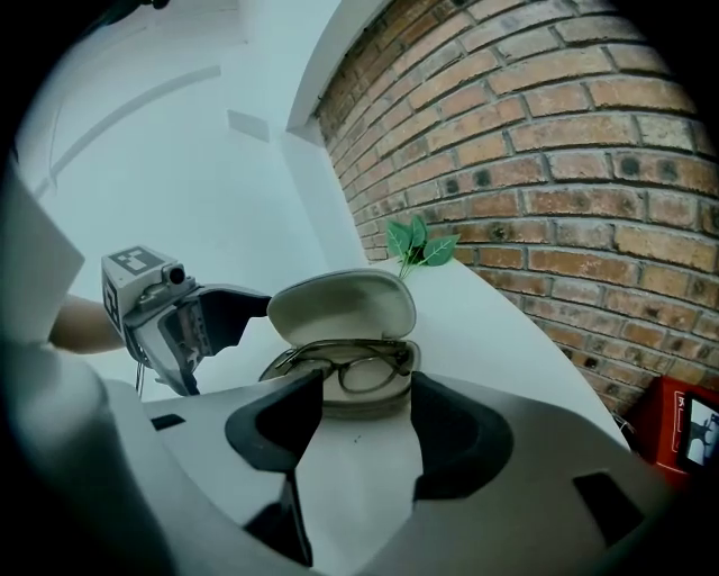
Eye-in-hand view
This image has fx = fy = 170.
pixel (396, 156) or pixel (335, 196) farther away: pixel (335, 196)
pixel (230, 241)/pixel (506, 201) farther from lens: pixel (230, 241)
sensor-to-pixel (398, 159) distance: 42.0 centimeters
